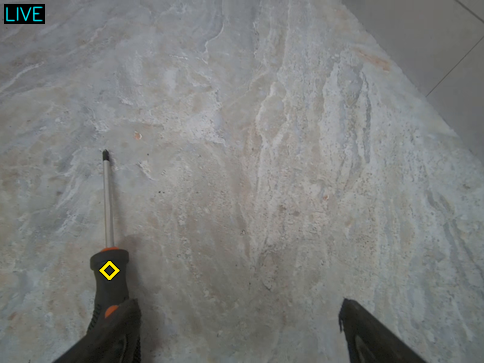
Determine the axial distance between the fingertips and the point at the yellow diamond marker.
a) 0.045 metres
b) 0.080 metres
a) 0.045 metres
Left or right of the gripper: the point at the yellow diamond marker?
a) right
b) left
b) left
